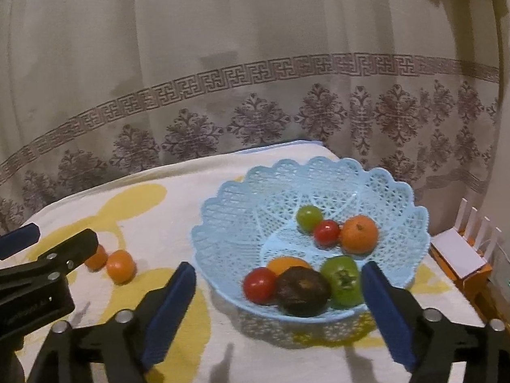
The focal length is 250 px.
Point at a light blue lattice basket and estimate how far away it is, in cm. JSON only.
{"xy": [248, 225], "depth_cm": 27.5}
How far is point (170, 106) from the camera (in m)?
0.484
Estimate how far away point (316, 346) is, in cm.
16.2
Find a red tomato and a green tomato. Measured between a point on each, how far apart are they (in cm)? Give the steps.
Red tomato: pixel (327, 233), depth ≈ 24.0 cm
Green tomato: pixel (309, 216), depth ≈ 26.1 cm
Difference across the image ≈ 2.1 cm
Depth difference = 26.1 − 24.0 = 2.1 cm
Total distance = √(difference across the image² + depth difference²) = √(2.1² + 2.1²) = 3.0 cm
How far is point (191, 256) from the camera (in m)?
0.272
